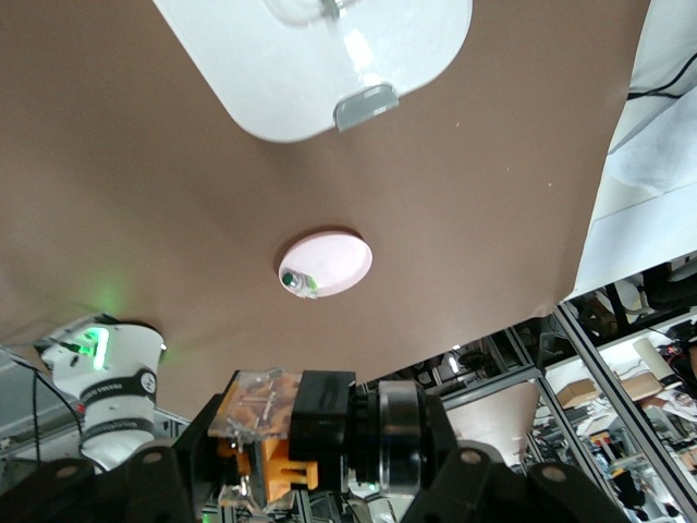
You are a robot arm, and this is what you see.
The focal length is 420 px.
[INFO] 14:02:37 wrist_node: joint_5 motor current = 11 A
[request] Estimate the distance from the camera to the pink plate seen at (332, 260).
[reply] 81.7 centimeters
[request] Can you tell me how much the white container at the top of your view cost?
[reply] I can't tell what it cost from a photo.
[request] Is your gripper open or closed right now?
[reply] My gripper looks open, with its dark fingers spread apart at the bottom of the view.
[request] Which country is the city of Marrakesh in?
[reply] Morocco
[request] How far into the scene is the surface at (476, 317), counting from the camera?
[reply] 121.3 centimeters
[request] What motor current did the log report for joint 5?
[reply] The log reported a motor current of 11 A for joint 5.
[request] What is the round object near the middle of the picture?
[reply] A pale pink plate
